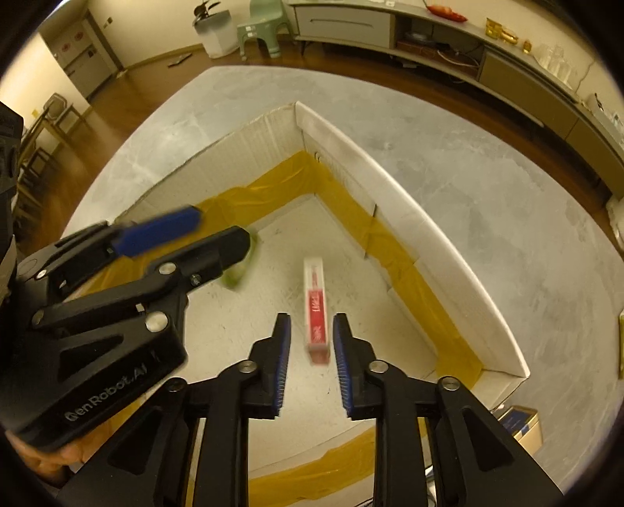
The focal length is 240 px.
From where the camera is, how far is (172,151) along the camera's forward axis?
325 mm

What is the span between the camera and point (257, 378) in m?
0.07

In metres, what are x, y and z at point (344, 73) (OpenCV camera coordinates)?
(0.211, -1.076, 1.084)

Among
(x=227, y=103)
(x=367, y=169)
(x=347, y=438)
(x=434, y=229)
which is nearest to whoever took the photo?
(x=434, y=229)

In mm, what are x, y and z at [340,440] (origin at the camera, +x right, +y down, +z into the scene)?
(28, 157, 162)

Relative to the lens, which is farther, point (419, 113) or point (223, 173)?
point (419, 113)

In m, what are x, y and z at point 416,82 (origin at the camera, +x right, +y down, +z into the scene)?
(0.611, -0.995, 0.987)

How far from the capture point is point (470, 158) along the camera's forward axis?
0.798 ft

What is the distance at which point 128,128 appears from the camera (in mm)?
1324

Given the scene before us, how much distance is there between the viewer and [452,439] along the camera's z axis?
41mm

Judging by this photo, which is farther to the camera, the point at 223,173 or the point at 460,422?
the point at 223,173

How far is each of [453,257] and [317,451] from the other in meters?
0.19

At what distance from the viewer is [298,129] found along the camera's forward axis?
0.17 meters

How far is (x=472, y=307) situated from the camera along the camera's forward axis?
0.302 feet

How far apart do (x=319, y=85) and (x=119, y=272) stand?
0.39m

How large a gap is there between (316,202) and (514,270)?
231 millimetres

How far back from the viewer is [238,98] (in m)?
0.35

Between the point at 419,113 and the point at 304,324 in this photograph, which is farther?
the point at 419,113

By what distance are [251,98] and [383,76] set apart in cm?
115.4

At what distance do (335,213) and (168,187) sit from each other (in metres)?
0.15

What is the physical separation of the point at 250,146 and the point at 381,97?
266 millimetres

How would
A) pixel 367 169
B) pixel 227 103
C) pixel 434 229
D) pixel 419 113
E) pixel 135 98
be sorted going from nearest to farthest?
pixel 434 229 → pixel 367 169 → pixel 419 113 → pixel 227 103 → pixel 135 98

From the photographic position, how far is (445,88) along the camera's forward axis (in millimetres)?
946
